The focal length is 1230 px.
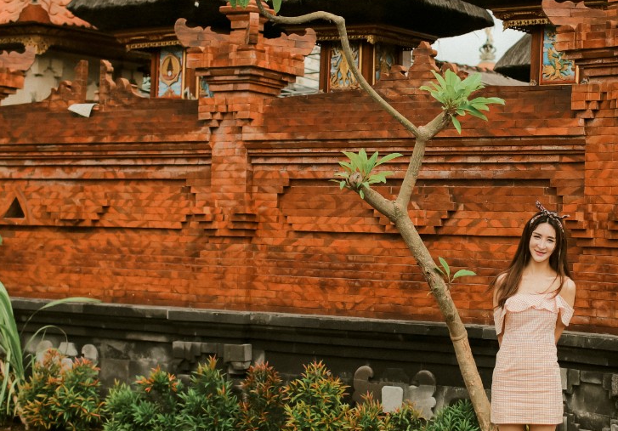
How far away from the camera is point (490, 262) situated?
9.34 m

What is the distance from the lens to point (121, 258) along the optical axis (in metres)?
11.8

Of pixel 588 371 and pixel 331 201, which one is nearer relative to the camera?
pixel 588 371

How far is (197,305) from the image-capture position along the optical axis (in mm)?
11078

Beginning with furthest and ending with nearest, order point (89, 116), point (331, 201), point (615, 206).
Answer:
point (89, 116)
point (331, 201)
point (615, 206)

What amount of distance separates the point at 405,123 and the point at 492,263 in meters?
1.40

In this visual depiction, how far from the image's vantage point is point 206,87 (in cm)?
1122

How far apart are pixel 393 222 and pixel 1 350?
520cm

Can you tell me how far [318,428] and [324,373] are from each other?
55 cm

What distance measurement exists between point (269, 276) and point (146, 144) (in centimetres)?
182

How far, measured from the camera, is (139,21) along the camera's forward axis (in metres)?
16.7

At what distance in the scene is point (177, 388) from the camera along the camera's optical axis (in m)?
10.7

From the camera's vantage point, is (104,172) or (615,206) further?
(104,172)

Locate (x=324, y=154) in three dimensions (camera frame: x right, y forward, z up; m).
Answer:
(0.13, 10.32, 0.51)

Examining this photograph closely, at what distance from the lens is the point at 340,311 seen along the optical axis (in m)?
10.2

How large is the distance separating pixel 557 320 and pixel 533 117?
8.50 ft

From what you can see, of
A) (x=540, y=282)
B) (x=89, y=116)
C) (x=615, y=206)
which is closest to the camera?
(x=540, y=282)

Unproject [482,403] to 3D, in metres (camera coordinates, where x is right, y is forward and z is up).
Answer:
(1.23, 8.72, -1.34)

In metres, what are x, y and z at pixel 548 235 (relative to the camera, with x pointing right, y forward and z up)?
(1.35, 6.84, -0.11)

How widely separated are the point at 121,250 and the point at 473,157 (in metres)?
3.90

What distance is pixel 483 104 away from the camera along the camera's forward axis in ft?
28.0

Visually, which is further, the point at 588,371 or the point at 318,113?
the point at 318,113

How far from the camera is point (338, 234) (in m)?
10.3
